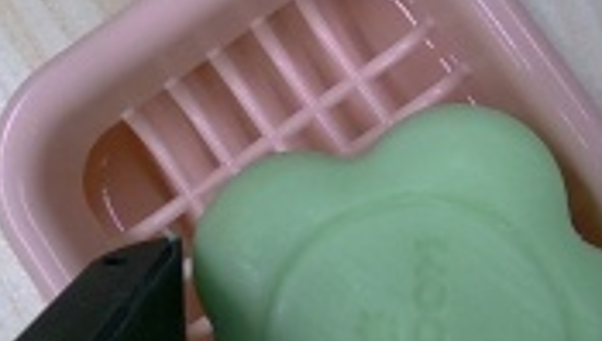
Going straight from the surface at column 442, row 132 to the pink soap dish located at column 73, row 108 covers 57 millimeters.
Between the surface at column 266, row 49 and the surface at column 80, row 332, the object deeper in the scene is the surface at column 266, row 49.
Looking at the pink soap dish located at column 73, row 108 and the surface at column 163, row 253, what sits nearer the lens is the surface at column 163, row 253.
